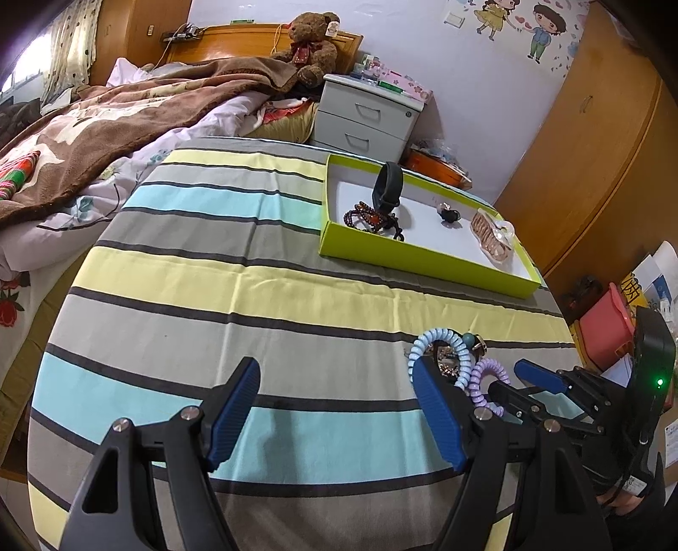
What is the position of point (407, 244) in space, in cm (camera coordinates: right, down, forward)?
(5.8, -3.9, 20.5)

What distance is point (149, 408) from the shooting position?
0.358 feet

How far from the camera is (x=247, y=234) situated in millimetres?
210

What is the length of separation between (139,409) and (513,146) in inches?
65.84

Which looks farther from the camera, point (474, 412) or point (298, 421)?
point (298, 421)

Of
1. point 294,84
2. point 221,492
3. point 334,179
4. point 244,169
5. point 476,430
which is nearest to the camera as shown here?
point 476,430

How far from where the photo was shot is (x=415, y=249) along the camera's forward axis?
0.687 feet

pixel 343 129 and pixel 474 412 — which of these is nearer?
pixel 474 412

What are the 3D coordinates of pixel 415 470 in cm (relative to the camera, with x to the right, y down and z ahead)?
(4.9, 11.0, 12.8)

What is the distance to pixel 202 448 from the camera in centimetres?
6.1

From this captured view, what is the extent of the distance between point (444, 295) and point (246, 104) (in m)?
0.79

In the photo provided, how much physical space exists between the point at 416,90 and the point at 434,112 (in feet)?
0.72

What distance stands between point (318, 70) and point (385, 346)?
1111mm

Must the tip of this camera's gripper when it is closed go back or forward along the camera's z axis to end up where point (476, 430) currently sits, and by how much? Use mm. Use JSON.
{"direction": "back", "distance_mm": 64}

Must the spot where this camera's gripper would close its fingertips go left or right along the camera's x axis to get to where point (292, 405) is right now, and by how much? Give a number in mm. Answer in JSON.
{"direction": "left", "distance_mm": 24}

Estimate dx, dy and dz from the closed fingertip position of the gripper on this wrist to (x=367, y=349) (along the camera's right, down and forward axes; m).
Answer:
(0.022, 0.005, 0.045)

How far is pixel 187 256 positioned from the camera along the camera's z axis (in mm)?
180

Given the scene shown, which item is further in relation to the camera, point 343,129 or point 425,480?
point 343,129

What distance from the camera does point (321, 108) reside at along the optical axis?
86.5 cm

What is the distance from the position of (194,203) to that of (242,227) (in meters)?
0.06

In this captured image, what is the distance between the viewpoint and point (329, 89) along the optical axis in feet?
2.60

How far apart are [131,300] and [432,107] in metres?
1.50

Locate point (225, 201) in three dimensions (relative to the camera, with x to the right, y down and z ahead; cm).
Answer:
(-10.9, -9.0, 23.2)

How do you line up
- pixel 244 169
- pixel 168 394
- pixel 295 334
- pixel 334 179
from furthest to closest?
pixel 334 179 → pixel 244 169 → pixel 295 334 → pixel 168 394

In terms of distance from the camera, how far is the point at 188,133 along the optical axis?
42.5cm

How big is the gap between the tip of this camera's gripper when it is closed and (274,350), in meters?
0.04

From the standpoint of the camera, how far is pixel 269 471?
111 mm
